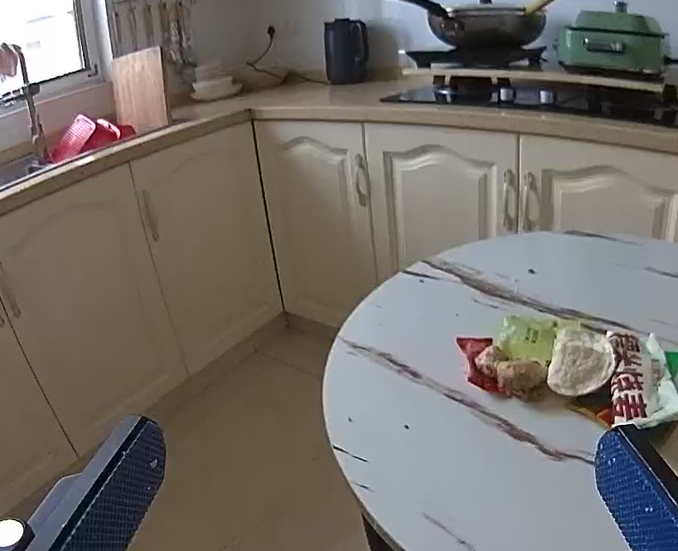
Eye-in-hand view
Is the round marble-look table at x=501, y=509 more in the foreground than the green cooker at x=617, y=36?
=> yes
